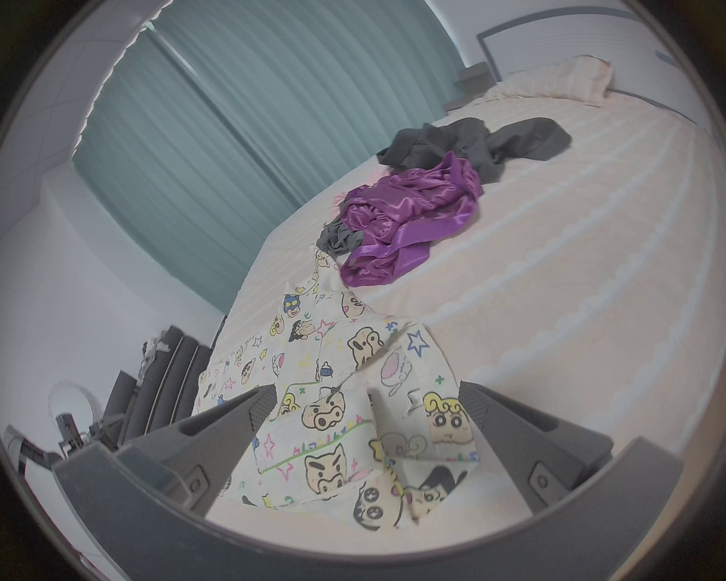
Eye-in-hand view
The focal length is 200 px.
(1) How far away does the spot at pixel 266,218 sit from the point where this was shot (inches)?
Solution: 59.1 in
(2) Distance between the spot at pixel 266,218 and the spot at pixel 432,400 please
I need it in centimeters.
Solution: 176.2 cm
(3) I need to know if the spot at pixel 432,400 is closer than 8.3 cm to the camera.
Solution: no
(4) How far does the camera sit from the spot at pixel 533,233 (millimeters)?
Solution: 176 mm
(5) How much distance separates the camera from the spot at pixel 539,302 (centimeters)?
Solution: 13.5 cm
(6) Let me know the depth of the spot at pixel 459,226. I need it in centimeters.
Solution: 24.0 cm
